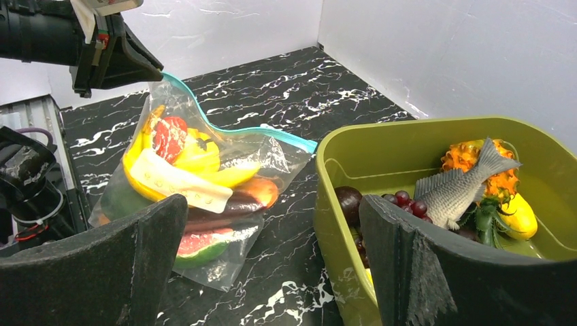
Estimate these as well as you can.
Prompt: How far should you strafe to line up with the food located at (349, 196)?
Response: Right: 10.0 centimetres.

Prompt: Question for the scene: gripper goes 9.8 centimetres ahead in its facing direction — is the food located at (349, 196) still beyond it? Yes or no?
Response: Yes.

